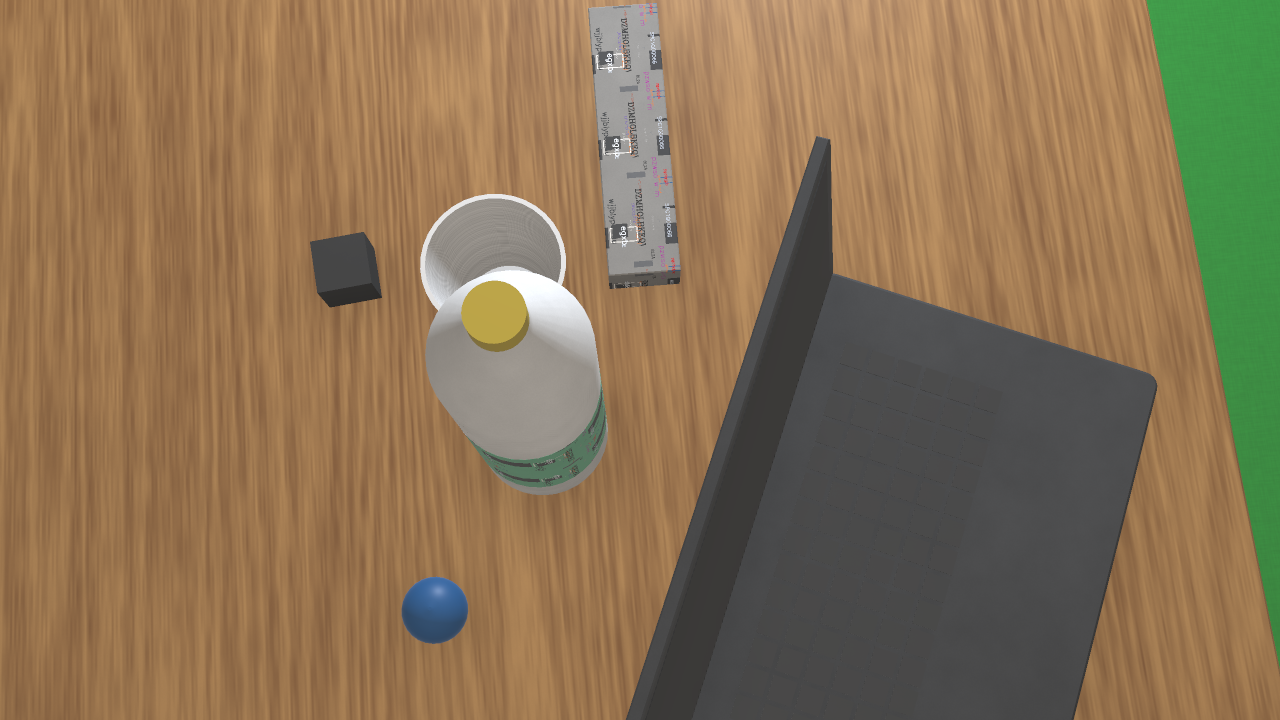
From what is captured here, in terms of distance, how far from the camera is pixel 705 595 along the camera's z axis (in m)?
0.745

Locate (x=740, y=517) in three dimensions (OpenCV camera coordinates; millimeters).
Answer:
(60, 95, 801)

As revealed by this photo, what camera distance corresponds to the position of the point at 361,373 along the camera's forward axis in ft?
3.024

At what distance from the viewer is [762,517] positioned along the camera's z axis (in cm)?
88.6

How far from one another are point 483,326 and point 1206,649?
1.836 feet

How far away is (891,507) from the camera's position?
88.6cm

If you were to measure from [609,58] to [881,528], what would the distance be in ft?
1.234

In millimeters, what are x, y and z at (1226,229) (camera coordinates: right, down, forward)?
(737, -164, 1673)

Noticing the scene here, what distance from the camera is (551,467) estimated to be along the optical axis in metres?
0.794

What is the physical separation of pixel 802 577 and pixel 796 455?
81 millimetres

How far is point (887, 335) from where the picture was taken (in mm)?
914

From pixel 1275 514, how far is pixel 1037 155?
2.818ft

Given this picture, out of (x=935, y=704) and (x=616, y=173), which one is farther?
(x=616, y=173)

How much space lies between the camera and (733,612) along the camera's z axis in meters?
0.872

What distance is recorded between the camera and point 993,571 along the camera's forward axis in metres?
0.878

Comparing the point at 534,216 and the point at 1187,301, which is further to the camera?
the point at 1187,301
